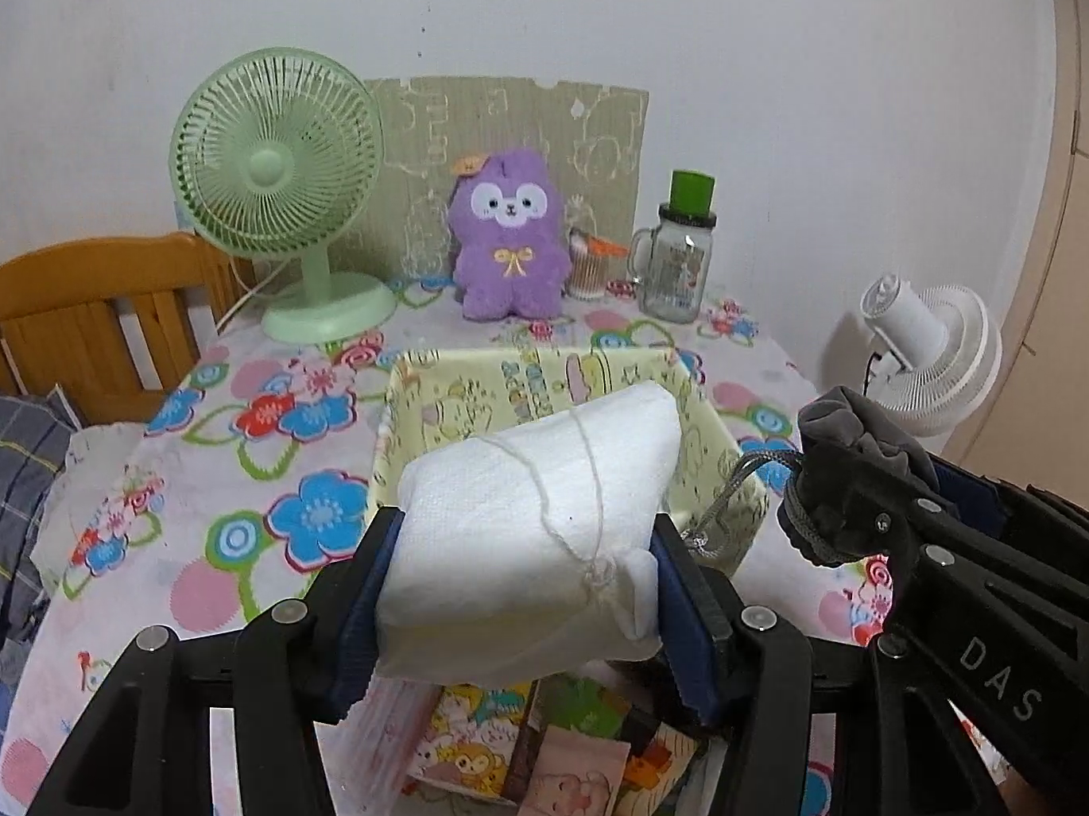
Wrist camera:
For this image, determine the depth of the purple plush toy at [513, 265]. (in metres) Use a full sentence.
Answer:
The purple plush toy at [513, 265] is at a depth of 0.542 metres.
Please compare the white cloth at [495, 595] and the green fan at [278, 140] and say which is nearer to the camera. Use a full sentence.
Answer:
Comparing the white cloth at [495, 595] with the green fan at [278, 140], the nearer to the camera is the white cloth.
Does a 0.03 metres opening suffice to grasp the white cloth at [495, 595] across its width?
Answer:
no
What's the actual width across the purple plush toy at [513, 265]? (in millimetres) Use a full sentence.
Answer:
The width across the purple plush toy at [513, 265] works out to 121 millimetres.
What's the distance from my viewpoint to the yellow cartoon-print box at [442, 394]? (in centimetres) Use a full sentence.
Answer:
The yellow cartoon-print box at [442, 394] appears at a camera distance of 32.9 centimetres.
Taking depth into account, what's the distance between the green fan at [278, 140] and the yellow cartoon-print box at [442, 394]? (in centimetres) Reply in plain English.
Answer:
Straight-line distance, the green fan at [278, 140] to the yellow cartoon-print box at [442, 394]: 27.6 centimetres.
